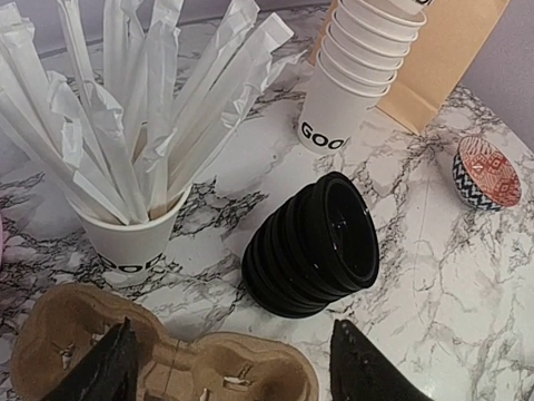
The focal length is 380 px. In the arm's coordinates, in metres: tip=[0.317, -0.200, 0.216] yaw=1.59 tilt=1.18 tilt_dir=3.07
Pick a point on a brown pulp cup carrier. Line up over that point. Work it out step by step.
Brown pulp cup carrier: at (226, 368)
Spot straight below the gripper: (181, 391)
Gap right in the picture: about 0.035 m
Gap up in the picture: about 0.022 m
Picture right, in the arm's axes = (cos(yaw), sin(yaw)) = (cos(1.59), sin(1.59)) = (-0.019, 1.000)
Picture up, in the arm's axes = (-sin(yaw), cos(yaw)) = (-1.000, -0.019)
Move = gap right * picture right + gap up * picture up = 0.035 * (-0.019, 1.000) + 0.022 * (-1.000, -0.019) = (-0.023, 0.035) m
Target = tip + move = (0.317, -0.200) + (-0.023, 0.035) = (0.294, -0.165) m
Distance to move = sqrt((-0.023)^2 + 0.035^2) = 0.042 m
Lined up to begin with (within 0.02 m)? 0.042 >= 0.02, so no
